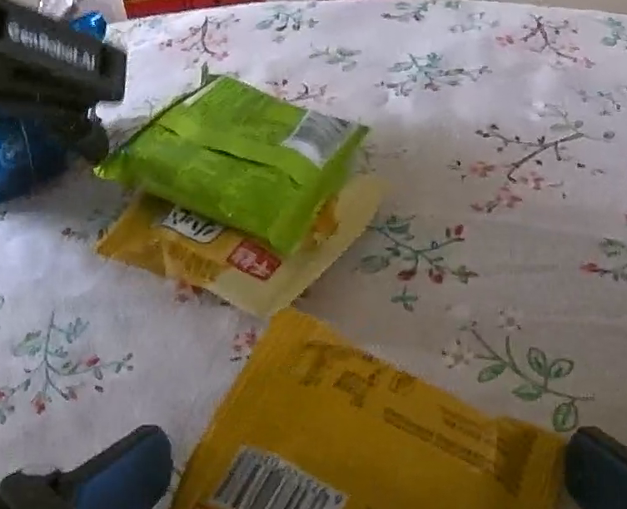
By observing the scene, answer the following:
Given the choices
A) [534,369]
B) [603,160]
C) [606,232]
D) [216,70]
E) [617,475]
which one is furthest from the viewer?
[216,70]

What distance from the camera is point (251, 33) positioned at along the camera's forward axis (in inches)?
13.47

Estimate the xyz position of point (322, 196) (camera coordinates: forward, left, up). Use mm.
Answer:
(202, -3, 19)

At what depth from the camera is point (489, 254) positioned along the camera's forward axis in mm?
194

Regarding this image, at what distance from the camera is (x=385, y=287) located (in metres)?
0.190

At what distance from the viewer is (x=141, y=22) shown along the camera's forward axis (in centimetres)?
39.2

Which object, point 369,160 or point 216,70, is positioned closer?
point 369,160

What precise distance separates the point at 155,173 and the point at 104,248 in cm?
3.4

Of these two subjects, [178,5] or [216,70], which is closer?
[216,70]

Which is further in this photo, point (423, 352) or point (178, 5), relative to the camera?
point (178, 5)

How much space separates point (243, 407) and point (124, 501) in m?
0.033

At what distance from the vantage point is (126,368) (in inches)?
7.14

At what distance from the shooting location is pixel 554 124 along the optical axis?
0.243 metres

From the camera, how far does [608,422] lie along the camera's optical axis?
0.146 meters

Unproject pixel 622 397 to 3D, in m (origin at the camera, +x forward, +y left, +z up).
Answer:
(0.150, -0.083, -0.038)

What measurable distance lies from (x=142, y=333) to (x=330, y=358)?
0.081 m

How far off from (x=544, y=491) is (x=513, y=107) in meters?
0.184

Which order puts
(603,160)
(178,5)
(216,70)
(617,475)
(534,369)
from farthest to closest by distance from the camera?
(178,5) → (216,70) → (603,160) → (534,369) → (617,475)

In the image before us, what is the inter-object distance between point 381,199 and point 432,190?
0.061 ft

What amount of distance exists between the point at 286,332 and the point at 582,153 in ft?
0.506

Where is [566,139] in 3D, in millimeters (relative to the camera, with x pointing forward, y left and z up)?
(235, -102, 48)

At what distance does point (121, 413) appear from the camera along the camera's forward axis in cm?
16.9

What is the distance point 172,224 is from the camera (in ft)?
0.669
